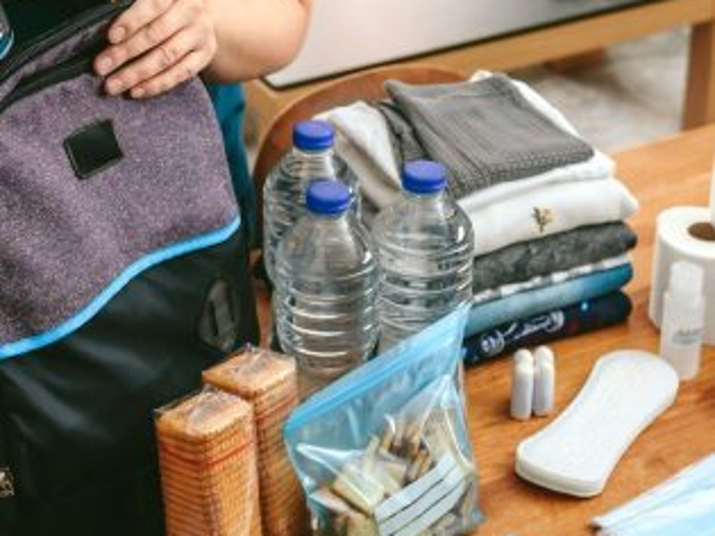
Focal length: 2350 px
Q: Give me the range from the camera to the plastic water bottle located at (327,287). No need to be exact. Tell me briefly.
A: Close to 1.9 m.
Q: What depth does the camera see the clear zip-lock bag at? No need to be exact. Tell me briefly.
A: About 1.8 m.
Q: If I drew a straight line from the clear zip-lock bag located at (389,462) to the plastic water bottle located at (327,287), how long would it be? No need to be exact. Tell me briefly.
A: approx 0.2 m
